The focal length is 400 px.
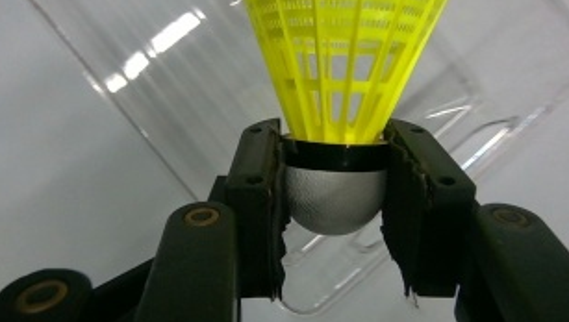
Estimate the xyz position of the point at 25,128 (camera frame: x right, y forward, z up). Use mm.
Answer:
(-135, 211, 17)

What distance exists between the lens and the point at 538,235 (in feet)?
0.215

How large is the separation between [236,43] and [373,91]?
0.146m

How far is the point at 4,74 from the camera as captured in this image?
8.24 inches

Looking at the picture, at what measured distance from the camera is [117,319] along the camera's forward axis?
0.066 metres

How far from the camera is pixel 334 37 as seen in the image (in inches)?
3.27

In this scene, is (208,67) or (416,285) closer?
(416,285)

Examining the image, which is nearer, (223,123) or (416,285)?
(416,285)

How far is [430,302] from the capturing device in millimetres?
227

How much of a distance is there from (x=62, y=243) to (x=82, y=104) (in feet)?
0.239

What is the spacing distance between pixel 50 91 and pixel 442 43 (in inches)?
8.54

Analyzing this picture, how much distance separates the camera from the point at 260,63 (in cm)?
21.9

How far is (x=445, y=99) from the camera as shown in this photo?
0.228 meters

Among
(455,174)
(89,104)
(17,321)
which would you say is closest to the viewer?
(17,321)

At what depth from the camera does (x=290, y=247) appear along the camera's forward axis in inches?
8.66

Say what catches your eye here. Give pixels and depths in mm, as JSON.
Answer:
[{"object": "yellow shuttlecock", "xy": [354, 30], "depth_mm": 82}]

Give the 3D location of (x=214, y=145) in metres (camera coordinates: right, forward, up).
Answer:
(-0.038, 0.218, 0.009)

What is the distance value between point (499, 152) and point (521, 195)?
2.8cm
